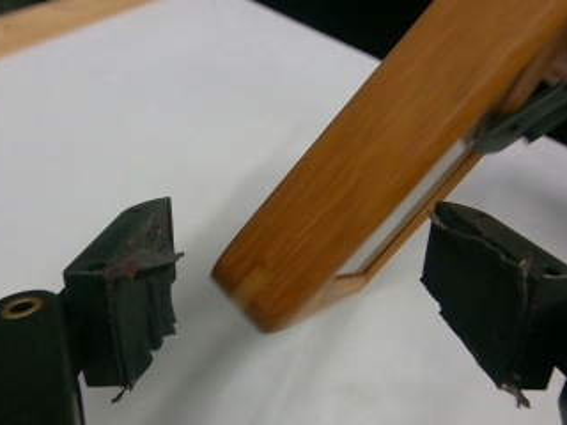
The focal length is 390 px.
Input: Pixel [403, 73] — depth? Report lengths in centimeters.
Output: 9.6
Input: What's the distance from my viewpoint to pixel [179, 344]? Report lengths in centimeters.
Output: 19.4
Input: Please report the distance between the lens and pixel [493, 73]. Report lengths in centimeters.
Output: 11.0
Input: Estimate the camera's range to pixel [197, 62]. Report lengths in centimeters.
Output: 36.1
